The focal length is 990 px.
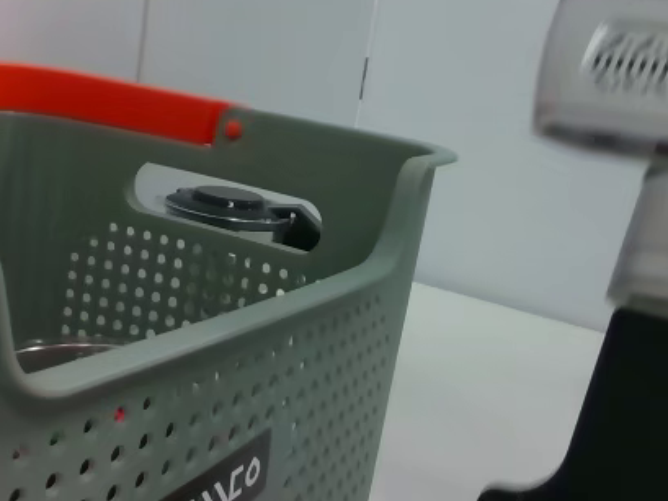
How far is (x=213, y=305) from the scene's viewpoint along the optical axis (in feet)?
1.612

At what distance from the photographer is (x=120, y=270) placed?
20.04 inches

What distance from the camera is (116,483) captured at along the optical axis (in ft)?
0.786

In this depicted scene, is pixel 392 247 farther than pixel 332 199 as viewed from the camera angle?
No

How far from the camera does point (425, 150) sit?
0.423 m

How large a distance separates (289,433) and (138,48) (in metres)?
0.399

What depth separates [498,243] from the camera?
0.949 metres

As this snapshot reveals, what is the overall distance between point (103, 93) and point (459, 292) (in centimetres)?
54.1

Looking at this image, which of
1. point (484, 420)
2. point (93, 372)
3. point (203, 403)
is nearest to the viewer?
point (93, 372)

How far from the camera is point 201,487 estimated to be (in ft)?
0.901

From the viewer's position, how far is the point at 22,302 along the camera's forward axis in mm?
519

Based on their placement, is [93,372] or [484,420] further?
[484,420]

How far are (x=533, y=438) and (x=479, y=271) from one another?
34.4cm

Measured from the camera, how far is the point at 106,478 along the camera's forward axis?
0.236 meters

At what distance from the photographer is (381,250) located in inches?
14.04

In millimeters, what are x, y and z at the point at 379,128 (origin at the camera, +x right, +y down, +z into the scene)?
(46, -123, 991)

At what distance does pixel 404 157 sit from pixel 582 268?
52.5 cm

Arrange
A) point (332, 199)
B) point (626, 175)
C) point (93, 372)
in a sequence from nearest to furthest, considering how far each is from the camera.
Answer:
point (93, 372), point (332, 199), point (626, 175)

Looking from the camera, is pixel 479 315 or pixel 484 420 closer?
pixel 484 420

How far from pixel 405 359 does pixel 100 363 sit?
53.7 cm

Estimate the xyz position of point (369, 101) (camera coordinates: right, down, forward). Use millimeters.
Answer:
(36, -149, 992)

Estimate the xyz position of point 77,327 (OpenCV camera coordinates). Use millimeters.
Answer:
(-135, 40, 520)

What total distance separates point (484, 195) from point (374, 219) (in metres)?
0.522
